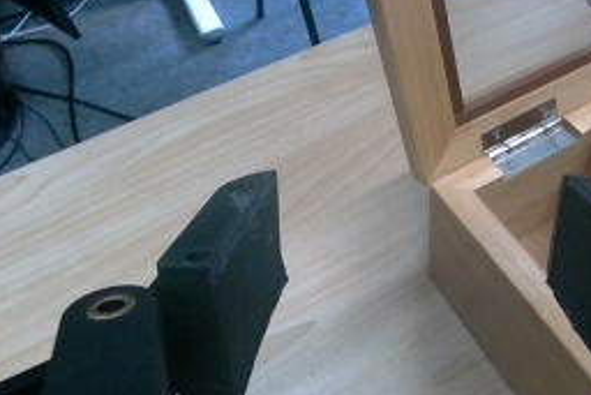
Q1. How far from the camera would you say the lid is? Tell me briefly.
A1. Looks like 8.5 inches.

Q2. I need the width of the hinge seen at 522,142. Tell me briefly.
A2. It's about 0.8 inches across.

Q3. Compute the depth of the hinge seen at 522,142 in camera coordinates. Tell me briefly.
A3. 8.0 inches, roughly.

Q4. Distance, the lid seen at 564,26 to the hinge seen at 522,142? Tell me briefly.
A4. Close to 2.3 inches.

